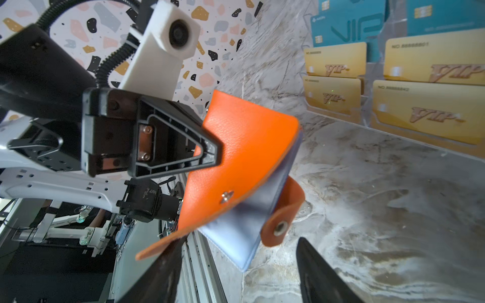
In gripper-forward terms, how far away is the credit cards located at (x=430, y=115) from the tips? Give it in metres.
0.081 m.
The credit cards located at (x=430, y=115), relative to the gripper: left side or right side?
Right.
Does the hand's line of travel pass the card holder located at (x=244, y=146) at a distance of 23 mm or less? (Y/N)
N.
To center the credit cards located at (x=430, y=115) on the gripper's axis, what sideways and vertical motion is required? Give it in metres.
Right 0.168 m, then up 0.046 m.
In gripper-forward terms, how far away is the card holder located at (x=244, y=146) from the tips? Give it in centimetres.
3.5 cm.
